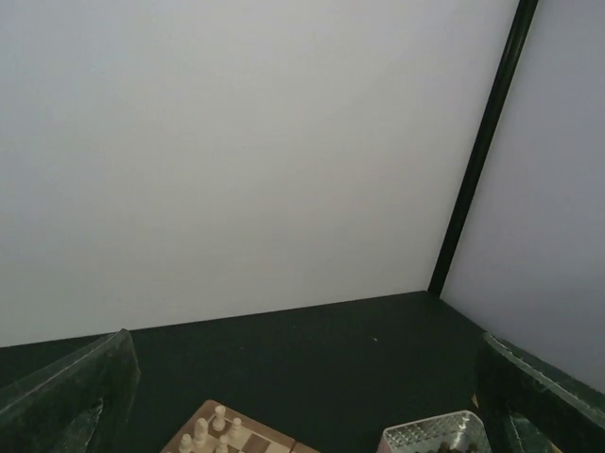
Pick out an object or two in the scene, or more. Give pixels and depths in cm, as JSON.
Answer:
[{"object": "tin", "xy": [430, 436], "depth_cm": 56.7}]

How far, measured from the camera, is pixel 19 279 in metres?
0.604

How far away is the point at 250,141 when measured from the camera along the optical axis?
692 millimetres

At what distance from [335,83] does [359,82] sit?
2.30 inches

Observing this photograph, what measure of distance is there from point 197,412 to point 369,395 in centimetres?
29.1

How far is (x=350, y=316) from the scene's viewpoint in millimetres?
873

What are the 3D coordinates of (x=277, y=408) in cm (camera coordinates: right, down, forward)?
(-4.2, 28.4, 58.4)

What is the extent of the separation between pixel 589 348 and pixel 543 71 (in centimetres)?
61.0

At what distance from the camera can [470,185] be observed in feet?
3.215

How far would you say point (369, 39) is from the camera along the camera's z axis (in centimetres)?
72.1

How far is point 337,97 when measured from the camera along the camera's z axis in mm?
739

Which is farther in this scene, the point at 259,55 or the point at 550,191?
the point at 550,191

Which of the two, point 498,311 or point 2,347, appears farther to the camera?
point 498,311

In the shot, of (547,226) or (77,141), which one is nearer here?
(77,141)

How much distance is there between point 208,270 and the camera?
0.755 m

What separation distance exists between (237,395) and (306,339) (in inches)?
8.19

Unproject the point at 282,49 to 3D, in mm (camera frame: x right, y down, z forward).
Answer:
(-38, -320, 655)

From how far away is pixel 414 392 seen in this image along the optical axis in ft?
2.185
